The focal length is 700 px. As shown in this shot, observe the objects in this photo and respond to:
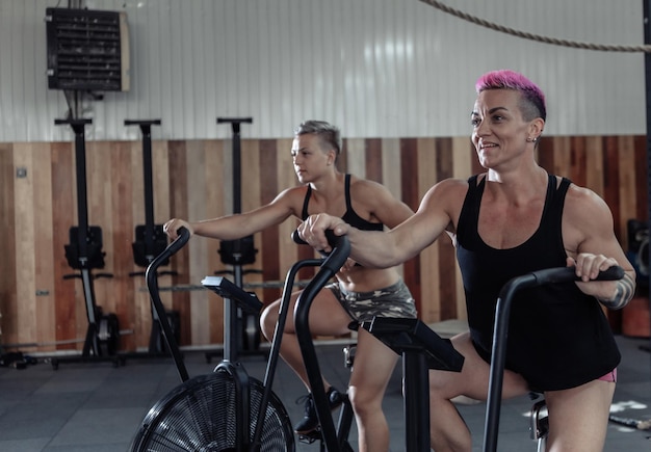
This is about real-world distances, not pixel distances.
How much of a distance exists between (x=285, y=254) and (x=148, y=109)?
6.23 feet

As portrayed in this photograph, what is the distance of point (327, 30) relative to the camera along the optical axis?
6836 mm

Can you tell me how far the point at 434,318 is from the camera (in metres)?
6.96

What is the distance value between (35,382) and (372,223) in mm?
3647

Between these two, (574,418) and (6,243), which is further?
(6,243)

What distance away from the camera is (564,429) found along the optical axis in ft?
6.51

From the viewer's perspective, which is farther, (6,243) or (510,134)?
(6,243)

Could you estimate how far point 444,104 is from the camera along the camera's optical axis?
22.9ft

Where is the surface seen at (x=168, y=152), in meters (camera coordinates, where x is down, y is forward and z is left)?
(-0.71, 6.66, 1.50)

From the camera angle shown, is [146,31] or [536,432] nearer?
[536,432]

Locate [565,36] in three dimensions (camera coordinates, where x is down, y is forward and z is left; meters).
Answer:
(-1.93, 7.11, -2.45)

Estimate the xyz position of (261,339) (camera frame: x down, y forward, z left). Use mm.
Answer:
(1141, 7008, 644)

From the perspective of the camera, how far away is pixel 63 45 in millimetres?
6121

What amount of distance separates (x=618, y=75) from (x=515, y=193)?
19.1 ft

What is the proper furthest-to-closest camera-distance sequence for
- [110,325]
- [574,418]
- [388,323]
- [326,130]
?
1. [110,325]
2. [326,130]
3. [574,418]
4. [388,323]

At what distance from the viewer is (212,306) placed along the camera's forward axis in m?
6.70

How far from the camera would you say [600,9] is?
7188mm

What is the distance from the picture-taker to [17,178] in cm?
648

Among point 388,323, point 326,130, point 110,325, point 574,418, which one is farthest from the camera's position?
point 110,325

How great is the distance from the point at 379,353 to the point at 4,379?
4.11 m

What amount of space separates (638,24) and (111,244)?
5.79 metres

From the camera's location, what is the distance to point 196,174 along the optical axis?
6.69 m

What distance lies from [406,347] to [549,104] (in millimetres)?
6167
